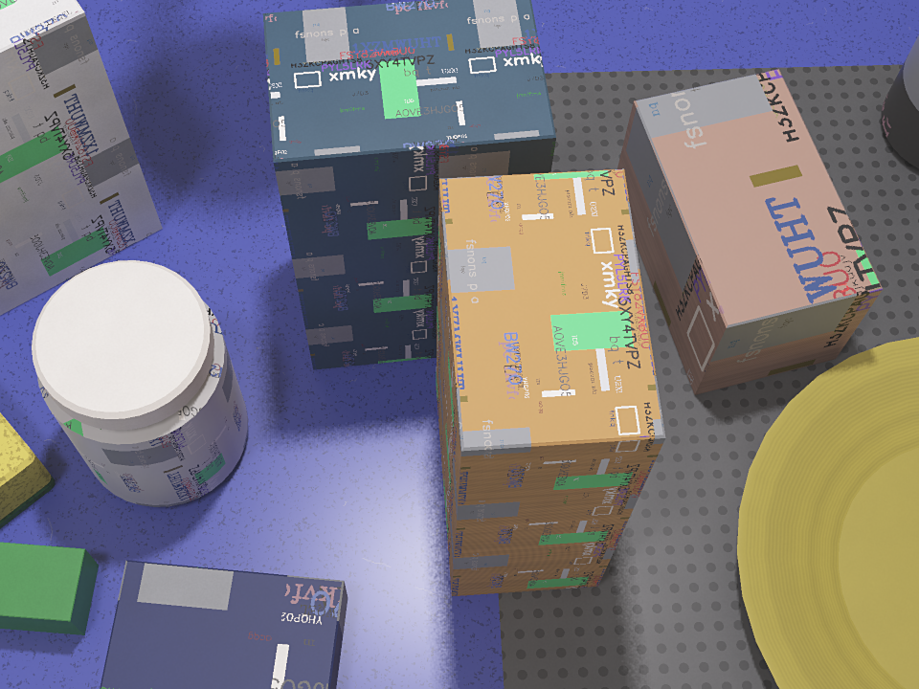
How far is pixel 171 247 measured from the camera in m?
0.620

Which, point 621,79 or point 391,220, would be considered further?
point 621,79

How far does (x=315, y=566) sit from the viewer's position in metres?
0.555

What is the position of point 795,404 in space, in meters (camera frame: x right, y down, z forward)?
(0.148, 0.026, 0.572)

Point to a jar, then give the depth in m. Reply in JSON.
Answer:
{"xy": [141, 382], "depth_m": 0.480}

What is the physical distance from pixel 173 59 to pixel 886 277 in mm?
372

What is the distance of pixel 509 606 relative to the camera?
1.802 feet

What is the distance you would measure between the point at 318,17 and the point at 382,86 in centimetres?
3.8

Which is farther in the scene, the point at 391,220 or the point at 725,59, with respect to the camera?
the point at 725,59

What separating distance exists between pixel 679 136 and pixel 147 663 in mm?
313

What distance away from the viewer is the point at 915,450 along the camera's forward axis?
1.901 feet

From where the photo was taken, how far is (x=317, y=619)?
51.6 cm

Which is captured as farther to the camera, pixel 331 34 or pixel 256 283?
pixel 256 283

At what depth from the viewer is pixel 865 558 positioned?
55.7 cm

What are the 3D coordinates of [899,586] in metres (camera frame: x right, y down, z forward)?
(0.187, 0.103, 0.553)

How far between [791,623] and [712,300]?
137 mm

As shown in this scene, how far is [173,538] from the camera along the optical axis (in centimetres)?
55.9

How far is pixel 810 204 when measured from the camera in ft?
1.820
